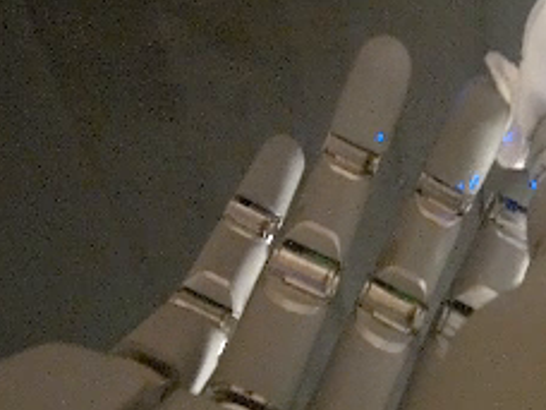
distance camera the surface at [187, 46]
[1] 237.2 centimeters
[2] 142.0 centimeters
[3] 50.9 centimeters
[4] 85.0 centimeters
[3] 50.9 centimeters
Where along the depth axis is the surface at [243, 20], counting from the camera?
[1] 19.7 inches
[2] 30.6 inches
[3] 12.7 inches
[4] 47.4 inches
[1] 19.7 inches
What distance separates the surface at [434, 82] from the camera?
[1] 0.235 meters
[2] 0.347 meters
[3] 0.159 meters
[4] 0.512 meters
[4] 0.512 meters
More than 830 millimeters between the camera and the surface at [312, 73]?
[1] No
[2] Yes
[1] No
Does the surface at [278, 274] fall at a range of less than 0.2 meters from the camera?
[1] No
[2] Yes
[2] Yes
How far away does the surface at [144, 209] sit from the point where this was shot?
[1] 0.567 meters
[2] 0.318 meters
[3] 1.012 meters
[1] 0.567 meters
